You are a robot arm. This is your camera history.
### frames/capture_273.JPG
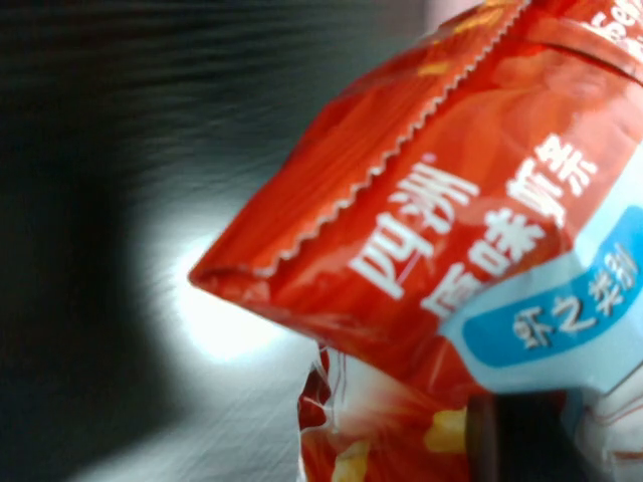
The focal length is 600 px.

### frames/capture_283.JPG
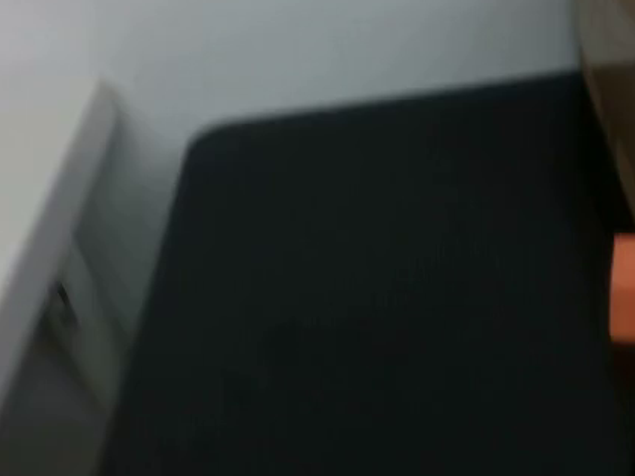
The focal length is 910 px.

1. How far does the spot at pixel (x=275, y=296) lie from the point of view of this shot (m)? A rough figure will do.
It's 0.51 m away.
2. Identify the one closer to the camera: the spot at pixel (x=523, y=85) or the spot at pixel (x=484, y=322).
That would be the spot at pixel (x=484, y=322).
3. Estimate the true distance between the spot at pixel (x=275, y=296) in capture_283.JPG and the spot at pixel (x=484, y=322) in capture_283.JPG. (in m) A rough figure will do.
They're about 0.12 m apart.
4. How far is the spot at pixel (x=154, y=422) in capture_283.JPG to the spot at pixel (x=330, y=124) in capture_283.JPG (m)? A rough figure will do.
Just about 0.28 m.
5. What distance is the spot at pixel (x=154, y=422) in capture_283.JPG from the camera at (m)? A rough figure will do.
Depth: 0.45 m.
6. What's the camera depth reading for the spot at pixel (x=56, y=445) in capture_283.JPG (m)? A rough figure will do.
It's 0.64 m away.
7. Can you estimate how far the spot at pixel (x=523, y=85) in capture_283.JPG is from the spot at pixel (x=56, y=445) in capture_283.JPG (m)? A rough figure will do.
That's roughly 0.41 m.
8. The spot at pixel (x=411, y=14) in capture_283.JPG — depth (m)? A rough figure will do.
Somewhere near 0.63 m.
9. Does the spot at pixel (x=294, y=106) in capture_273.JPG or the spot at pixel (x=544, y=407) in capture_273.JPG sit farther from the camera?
The spot at pixel (x=294, y=106) in capture_273.JPG, by depth.
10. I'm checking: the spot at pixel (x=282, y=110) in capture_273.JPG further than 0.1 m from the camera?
Yes.
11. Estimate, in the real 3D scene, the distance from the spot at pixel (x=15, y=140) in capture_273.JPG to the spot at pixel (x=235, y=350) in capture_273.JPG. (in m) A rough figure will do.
Around 0.12 m.
